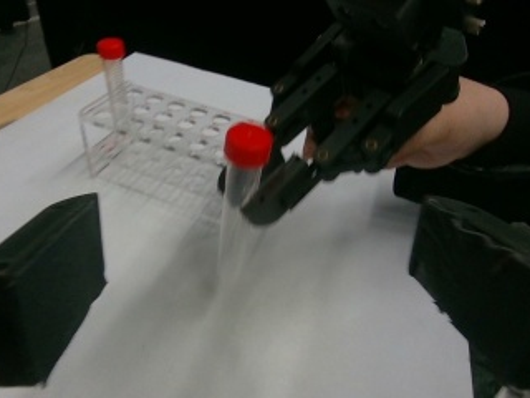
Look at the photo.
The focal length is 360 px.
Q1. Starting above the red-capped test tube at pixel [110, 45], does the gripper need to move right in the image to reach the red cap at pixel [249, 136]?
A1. yes

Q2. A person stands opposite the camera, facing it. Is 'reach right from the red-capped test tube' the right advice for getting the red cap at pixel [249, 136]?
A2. no

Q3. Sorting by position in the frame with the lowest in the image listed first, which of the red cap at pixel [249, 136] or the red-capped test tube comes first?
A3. the red cap

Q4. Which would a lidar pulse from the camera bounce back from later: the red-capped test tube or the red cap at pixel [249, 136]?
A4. the red-capped test tube

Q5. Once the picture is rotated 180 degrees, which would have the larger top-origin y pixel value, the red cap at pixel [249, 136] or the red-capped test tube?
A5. the red-capped test tube

